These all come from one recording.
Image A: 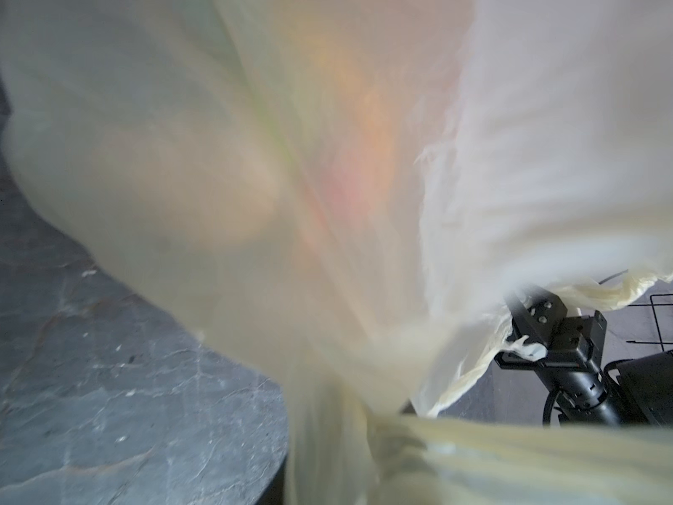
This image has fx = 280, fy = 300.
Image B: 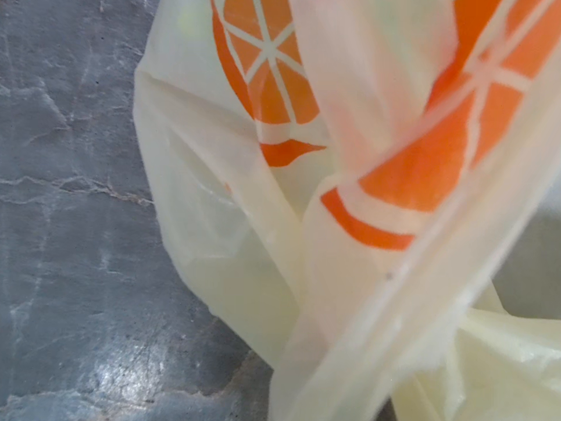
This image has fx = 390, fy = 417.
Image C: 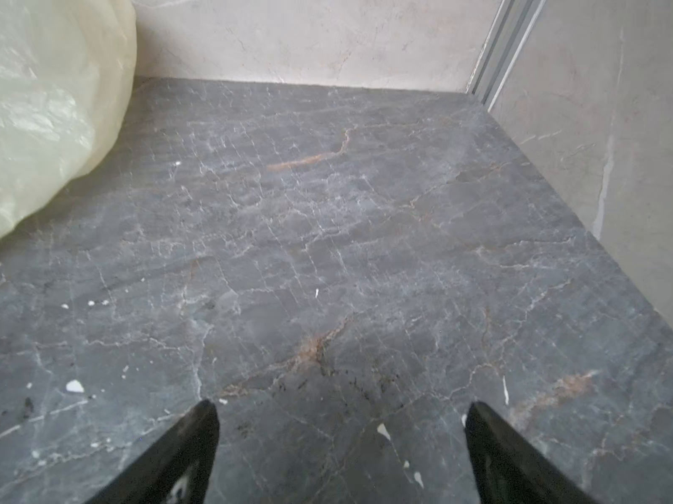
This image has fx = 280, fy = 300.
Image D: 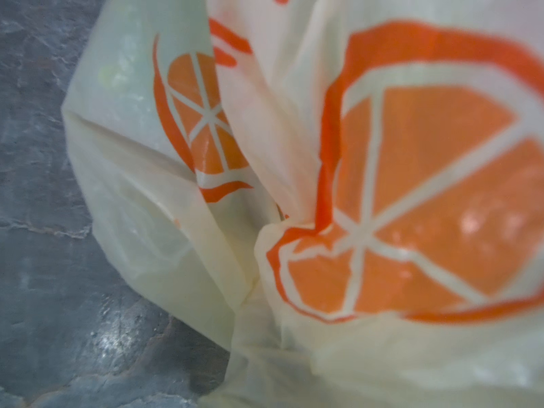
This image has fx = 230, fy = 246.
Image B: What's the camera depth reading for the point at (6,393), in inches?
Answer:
5.6
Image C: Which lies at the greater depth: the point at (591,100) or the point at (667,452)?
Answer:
point at (591,100)
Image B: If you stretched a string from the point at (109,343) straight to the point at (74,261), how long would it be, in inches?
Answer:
1.1
